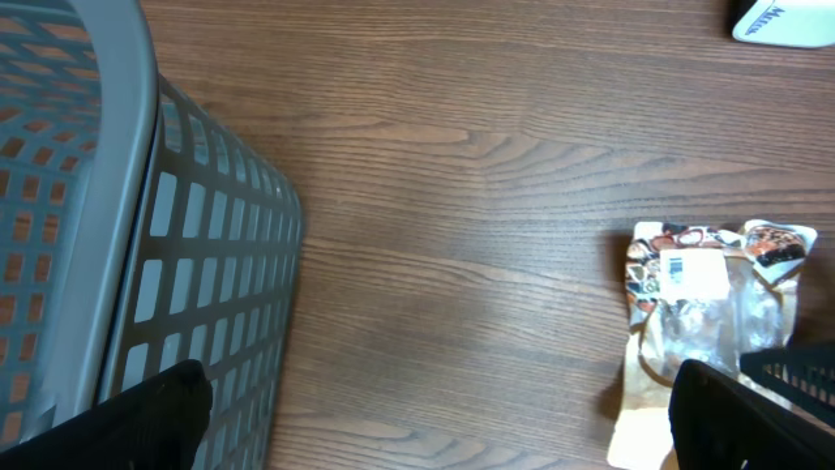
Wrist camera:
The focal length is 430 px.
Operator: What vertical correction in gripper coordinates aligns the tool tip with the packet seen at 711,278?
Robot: The up/down offset of the packet seen at 711,278 from the tool axis, in the end effector's frame, is 11.1 cm down.
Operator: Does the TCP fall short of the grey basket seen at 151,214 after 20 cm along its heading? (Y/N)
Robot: N
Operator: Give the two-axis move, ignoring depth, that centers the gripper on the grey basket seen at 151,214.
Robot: Move 10.1 cm left and 0.9 cm up to align with the grey basket seen at 151,214.
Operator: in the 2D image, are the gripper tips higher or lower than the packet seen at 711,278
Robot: In the 2D image, the gripper tips appear lower than the packet seen at 711,278.
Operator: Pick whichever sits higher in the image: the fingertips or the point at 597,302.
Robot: In the image, the point at 597,302 appears higher than the fingertips.
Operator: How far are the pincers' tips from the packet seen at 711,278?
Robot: 34.7 cm from the fingertips.
